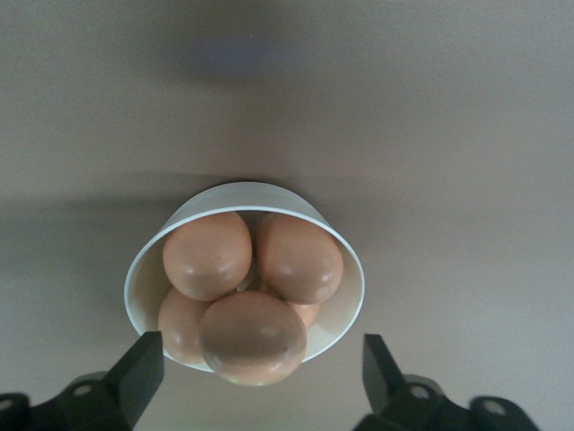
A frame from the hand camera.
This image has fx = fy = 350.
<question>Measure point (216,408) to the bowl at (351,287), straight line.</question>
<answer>~20.2 centimetres</answer>
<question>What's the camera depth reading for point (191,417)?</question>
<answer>~31.0 centimetres</answer>
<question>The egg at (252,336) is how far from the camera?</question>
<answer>~14.8 centimetres</answer>
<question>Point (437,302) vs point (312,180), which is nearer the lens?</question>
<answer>Point (312,180)</answer>
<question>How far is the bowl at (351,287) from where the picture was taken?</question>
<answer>~18.7 centimetres</answer>
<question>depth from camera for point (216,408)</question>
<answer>~30.6 centimetres</answer>
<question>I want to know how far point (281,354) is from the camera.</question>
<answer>~15.1 centimetres</answer>
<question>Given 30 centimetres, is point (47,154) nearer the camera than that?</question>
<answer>Yes</answer>
